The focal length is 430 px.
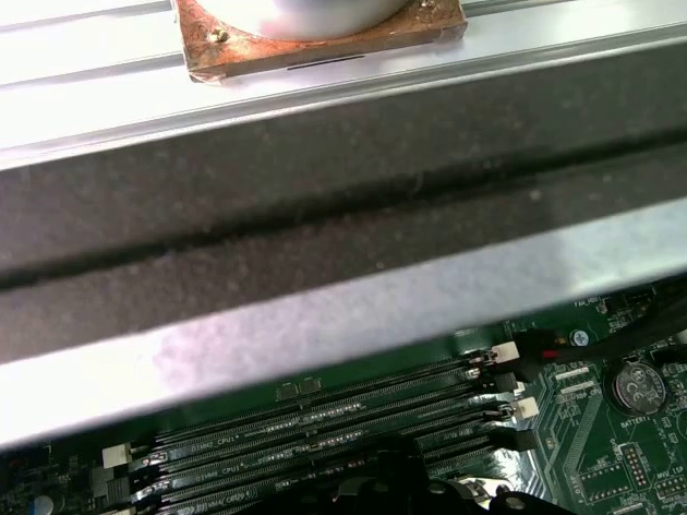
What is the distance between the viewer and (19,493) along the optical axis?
0.154 meters

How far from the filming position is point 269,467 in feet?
0.520

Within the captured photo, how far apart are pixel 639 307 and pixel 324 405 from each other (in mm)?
142

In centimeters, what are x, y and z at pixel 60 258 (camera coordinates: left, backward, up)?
(1.9, -2.8, 0.0)

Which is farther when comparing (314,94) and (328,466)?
(314,94)

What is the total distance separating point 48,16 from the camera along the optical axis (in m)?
0.247

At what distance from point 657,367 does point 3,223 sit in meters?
0.219

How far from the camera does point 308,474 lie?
0.520 ft

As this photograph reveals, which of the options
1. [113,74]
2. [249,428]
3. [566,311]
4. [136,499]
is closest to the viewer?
[136,499]

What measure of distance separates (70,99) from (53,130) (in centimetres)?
2.0

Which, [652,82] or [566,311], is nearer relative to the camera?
[652,82]

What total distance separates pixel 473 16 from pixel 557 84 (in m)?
0.266

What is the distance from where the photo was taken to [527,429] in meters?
0.152

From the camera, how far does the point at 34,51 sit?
0.784ft

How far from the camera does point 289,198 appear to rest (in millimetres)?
30

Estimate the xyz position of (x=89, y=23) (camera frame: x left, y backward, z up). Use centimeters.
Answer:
(14.5, -24.7, 13.4)

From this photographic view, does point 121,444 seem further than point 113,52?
No

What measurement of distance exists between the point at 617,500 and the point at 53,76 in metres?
0.334

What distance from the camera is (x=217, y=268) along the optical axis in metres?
0.030

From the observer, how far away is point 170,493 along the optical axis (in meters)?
0.152

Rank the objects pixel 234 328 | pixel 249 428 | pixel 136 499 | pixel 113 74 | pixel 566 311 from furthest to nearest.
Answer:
1. pixel 113 74
2. pixel 566 311
3. pixel 249 428
4. pixel 136 499
5. pixel 234 328

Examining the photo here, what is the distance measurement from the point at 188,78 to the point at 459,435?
224 millimetres

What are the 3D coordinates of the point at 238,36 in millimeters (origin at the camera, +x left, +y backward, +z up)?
(57, -233, 119)
